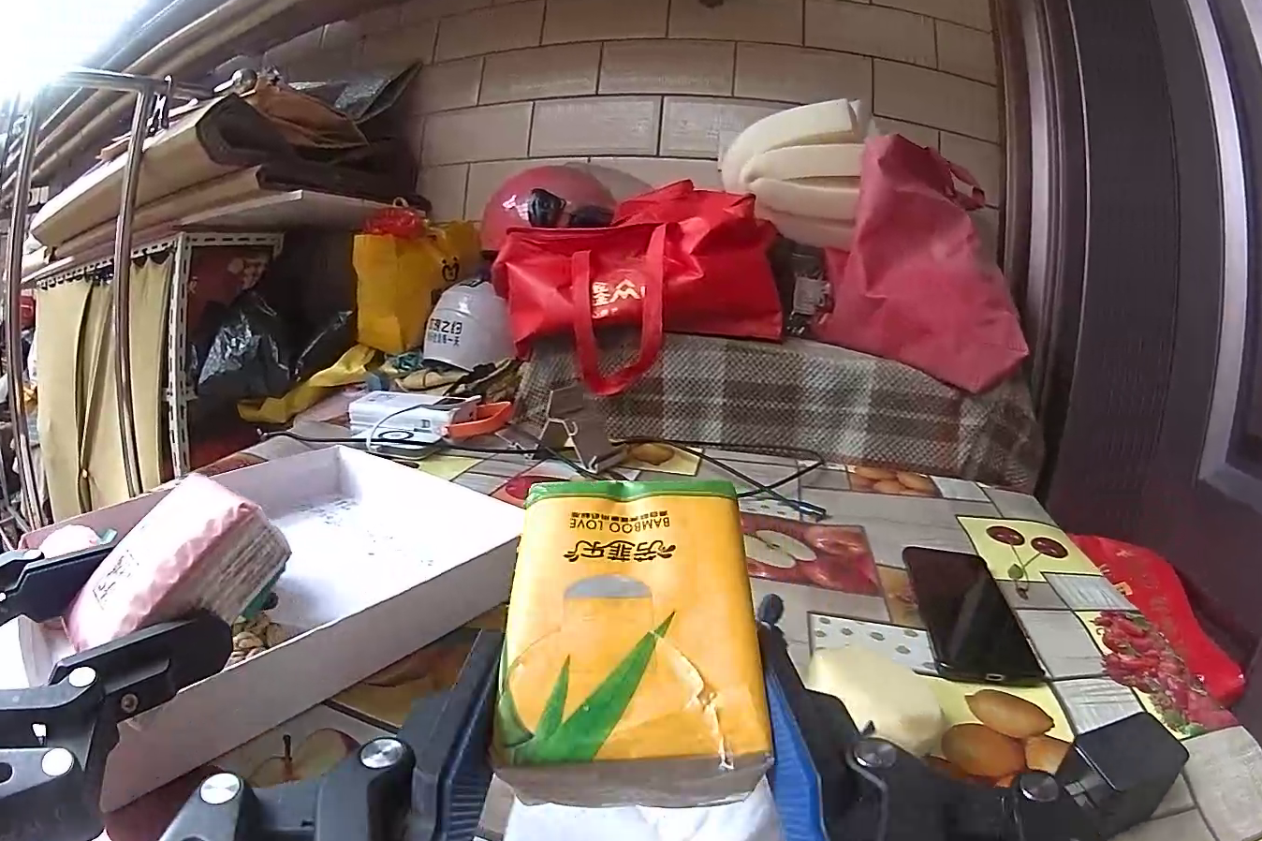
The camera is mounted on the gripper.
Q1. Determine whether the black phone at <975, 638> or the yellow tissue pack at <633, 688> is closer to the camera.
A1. The yellow tissue pack, it seems.

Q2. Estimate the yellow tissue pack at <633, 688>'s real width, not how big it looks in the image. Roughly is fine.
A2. It's about 5 cm across.

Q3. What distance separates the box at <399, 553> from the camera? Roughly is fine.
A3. 37 cm from the camera.

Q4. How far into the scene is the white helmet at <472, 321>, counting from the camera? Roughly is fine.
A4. Looks like 91 cm.

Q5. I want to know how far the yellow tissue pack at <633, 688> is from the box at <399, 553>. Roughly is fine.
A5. Around 31 cm.

